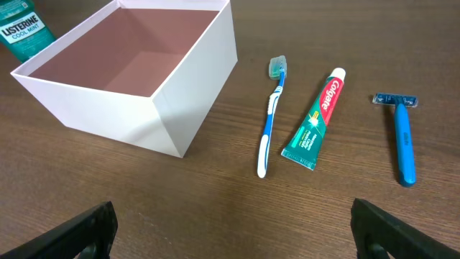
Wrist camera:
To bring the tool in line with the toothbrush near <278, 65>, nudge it right.
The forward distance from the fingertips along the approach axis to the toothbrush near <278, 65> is twenty-six centimetres.
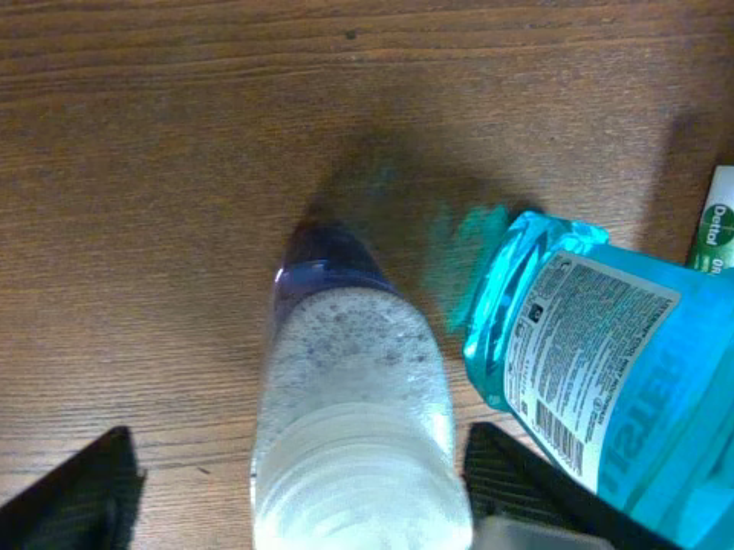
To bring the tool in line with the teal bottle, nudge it right.
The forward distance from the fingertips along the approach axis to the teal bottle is three centimetres.
